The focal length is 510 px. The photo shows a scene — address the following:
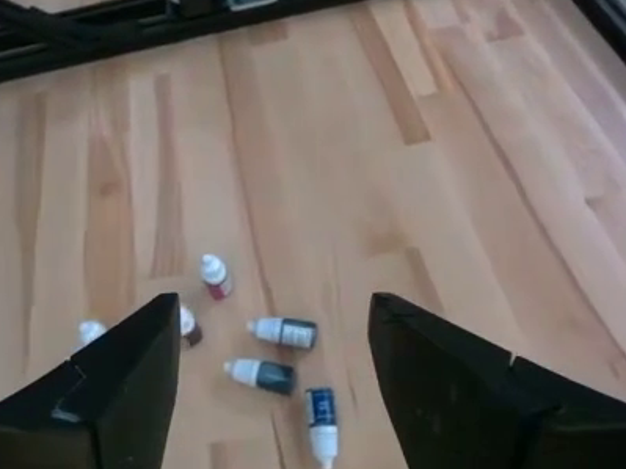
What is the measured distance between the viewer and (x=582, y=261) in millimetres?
394

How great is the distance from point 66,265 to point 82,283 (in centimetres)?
2.4

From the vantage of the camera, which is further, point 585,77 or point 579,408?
point 585,77

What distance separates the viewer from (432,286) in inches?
15.17

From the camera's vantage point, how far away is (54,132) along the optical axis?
1.565ft

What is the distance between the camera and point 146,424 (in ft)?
0.246

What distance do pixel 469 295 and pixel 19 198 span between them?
390mm

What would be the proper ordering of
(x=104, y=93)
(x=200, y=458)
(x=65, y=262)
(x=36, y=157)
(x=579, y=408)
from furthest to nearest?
(x=104, y=93)
(x=36, y=157)
(x=65, y=262)
(x=200, y=458)
(x=579, y=408)

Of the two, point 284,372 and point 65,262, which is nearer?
point 284,372

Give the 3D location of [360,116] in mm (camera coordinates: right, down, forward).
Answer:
(41, -106, 472)

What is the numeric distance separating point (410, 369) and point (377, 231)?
0.317m

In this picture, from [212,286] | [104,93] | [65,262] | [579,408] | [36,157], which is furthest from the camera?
[104,93]

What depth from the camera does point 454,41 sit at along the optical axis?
0.518 m

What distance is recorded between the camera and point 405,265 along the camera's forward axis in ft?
1.295

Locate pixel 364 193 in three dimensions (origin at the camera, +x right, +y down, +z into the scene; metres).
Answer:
(0.041, -0.033, 0.428)

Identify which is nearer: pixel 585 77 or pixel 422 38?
pixel 585 77

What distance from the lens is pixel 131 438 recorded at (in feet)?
0.220

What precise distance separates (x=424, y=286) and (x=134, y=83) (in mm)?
350

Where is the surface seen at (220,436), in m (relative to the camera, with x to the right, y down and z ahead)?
(-0.061, 0.134, 0.332)

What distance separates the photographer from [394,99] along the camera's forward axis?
48.1cm

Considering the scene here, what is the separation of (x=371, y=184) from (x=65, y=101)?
0.325 metres

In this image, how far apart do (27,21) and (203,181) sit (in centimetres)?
25.3

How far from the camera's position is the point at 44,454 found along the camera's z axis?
4.2 cm
